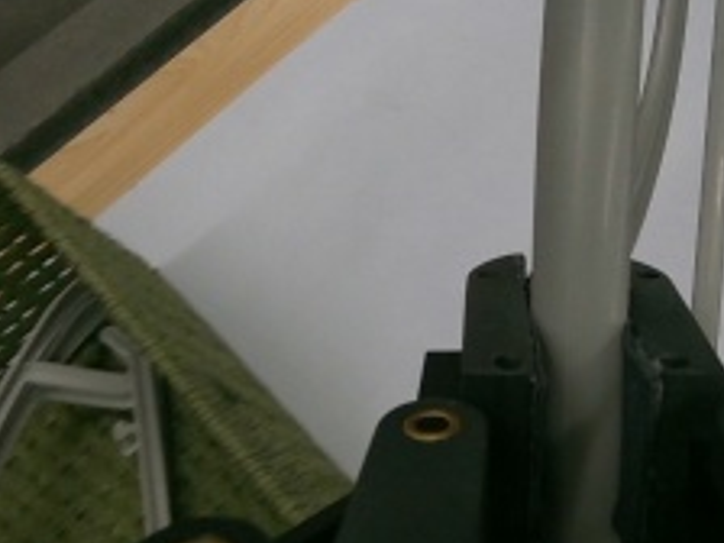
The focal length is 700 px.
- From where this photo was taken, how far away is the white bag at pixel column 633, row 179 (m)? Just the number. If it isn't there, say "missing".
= missing
- depth of the round grey bar at pixel column 586, row 211
Answer in m. Just the number. If it isn't there, say "missing".
= 0.082
